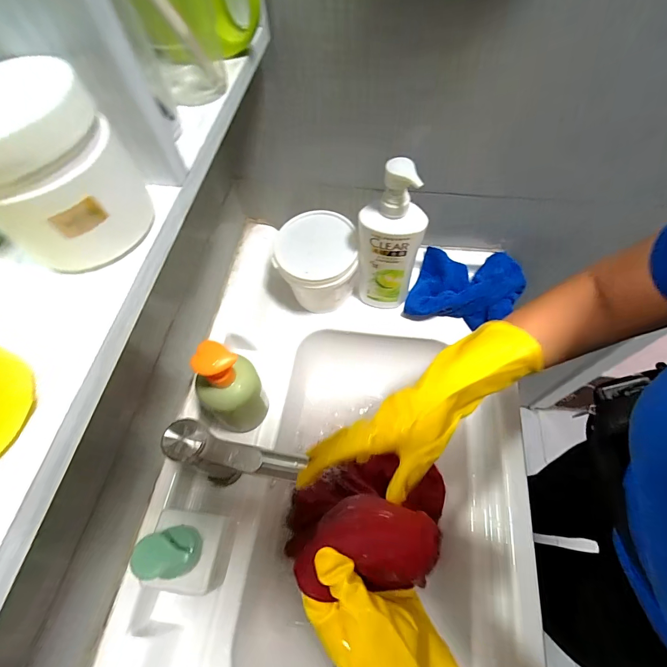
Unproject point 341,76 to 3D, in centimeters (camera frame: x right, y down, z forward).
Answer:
(1.0, -30.9, 42.1)

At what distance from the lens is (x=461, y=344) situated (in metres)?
0.370

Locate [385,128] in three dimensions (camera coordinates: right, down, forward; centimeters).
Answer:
(7.0, -27.7, 47.4)

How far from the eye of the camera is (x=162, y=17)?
25.3 centimetres

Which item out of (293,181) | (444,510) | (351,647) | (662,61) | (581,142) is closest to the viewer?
(351,647)

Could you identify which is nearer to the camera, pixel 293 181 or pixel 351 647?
pixel 351 647

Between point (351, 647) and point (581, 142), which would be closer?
point (351, 647)

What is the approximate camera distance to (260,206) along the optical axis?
0.601 m

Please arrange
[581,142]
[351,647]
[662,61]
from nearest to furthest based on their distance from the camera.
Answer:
[351,647] → [662,61] → [581,142]

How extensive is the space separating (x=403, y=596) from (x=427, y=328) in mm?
386

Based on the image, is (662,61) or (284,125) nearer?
(662,61)

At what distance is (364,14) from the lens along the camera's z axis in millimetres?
358

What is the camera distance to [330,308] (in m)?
0.585

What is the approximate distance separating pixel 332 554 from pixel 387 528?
1.82 inches

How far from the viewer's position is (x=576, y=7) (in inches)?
13.09

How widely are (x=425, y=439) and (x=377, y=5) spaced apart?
430 mm

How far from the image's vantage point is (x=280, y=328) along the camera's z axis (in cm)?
58.6

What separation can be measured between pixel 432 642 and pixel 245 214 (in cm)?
60.2

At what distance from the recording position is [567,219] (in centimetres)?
52.7

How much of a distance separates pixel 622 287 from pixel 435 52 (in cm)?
31.0

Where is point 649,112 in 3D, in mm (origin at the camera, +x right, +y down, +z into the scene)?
(354, -247, 391)

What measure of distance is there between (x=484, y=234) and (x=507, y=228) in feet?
0.116

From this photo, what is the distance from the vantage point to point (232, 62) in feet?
1.052
